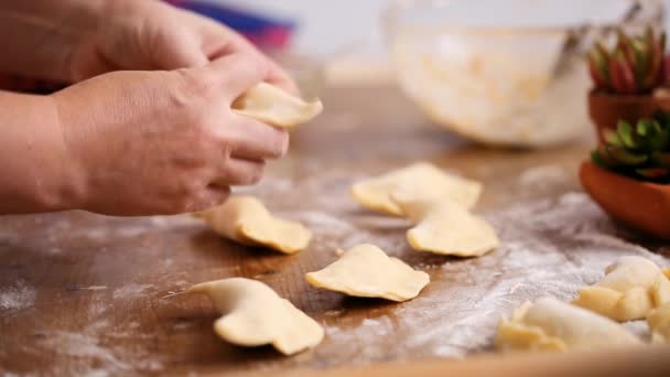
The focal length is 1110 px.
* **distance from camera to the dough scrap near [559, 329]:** 543 millimetres
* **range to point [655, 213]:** 666 millimetres
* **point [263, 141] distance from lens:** 647 millimetres
